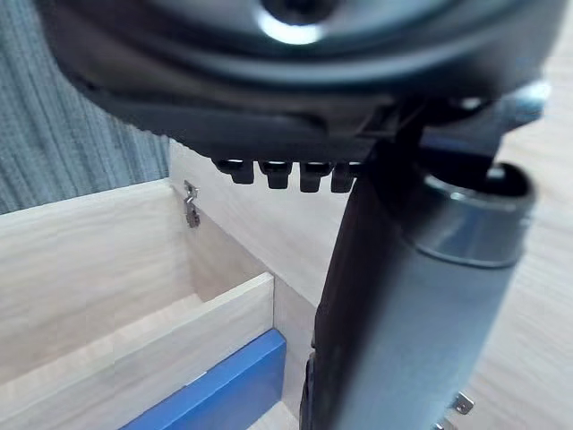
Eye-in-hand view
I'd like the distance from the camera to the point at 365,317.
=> 5.3 cm
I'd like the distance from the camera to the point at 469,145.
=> 4.8 cm
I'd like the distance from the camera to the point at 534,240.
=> 17.8 cm
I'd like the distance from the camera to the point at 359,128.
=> 5.2 cm
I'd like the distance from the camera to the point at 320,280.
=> 32.1 cm
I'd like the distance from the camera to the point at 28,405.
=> 23.6 cm
